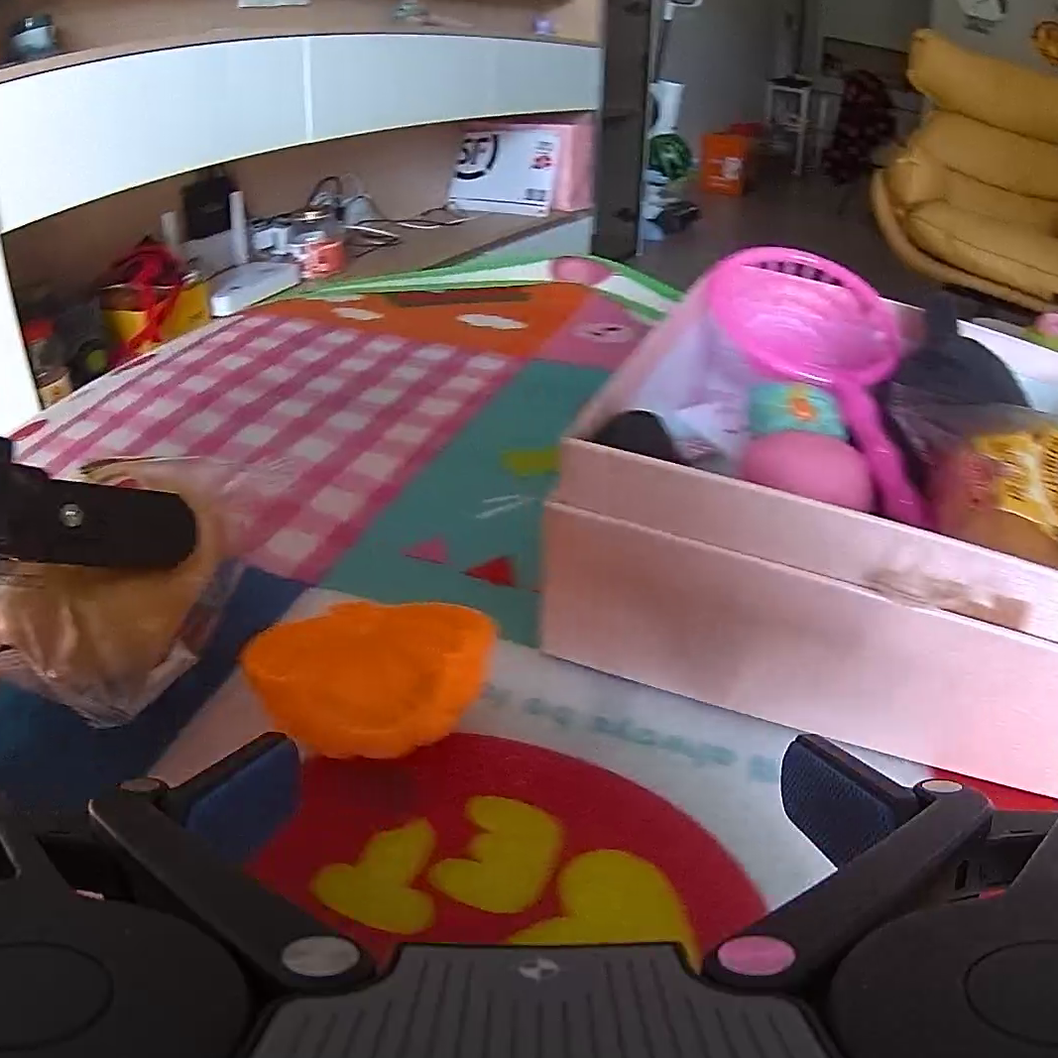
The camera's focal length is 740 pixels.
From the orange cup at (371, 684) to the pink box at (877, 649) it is 11.6 centimetres.
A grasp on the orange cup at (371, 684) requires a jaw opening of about 3.7 centimetres.
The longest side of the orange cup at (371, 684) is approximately 5.6 centimetres.
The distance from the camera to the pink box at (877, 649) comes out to 16.0 centimetres.
